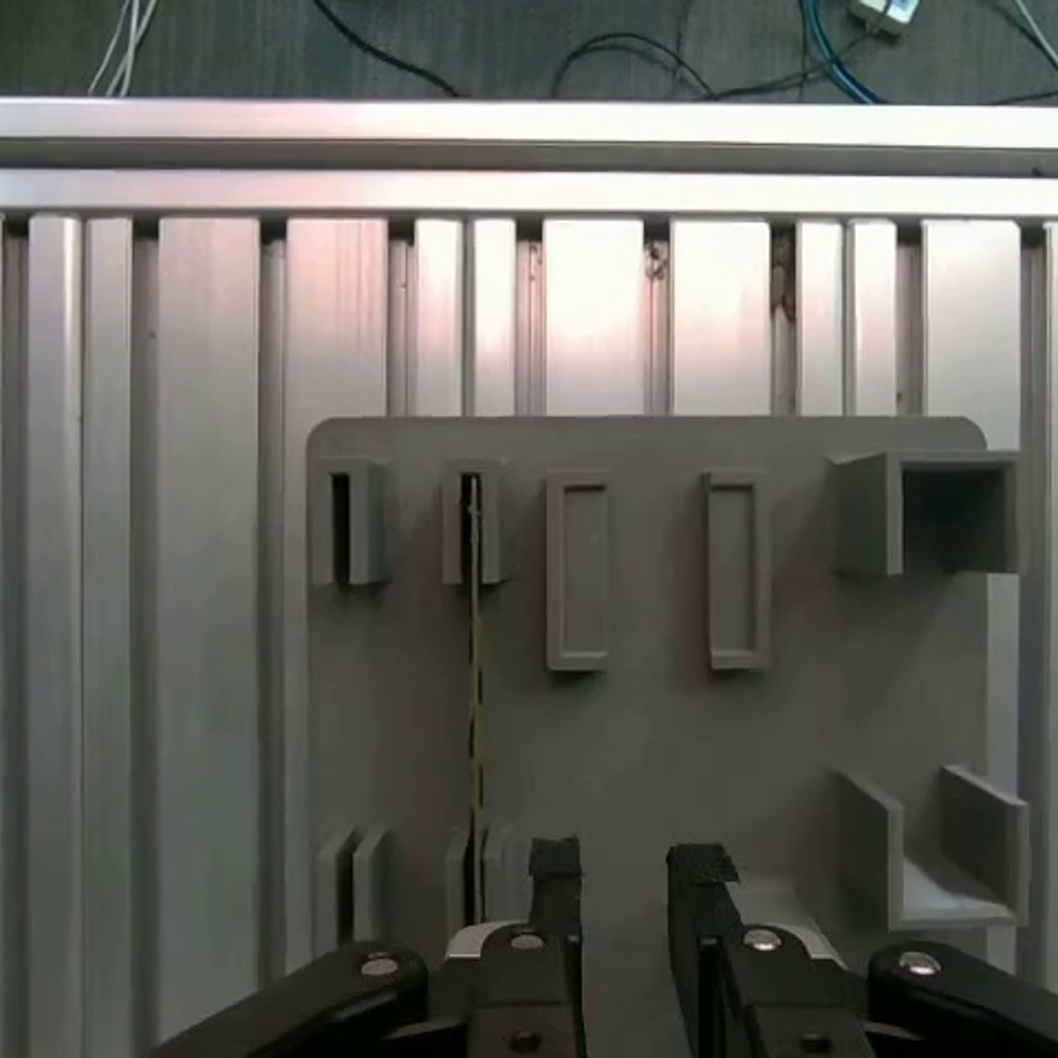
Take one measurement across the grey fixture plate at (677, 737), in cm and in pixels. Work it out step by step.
True size ≈ 20.4 cm
Opposite edges: (314, 736), (984, 736)
Size in the image = 984 - 314 = 670 px
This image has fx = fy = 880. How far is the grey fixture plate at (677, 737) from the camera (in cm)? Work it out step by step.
Distance = focal length × true size / size in the image = 880 × 20.4 / 670 = 26.8 cm
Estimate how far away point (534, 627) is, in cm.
26.3
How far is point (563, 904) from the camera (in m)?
0.13
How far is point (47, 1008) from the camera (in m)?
0.27
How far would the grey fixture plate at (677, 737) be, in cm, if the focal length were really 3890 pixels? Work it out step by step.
Distance = focal length × true size / size in the image = 3890 × 20.4 / 670 = 118.4 cm
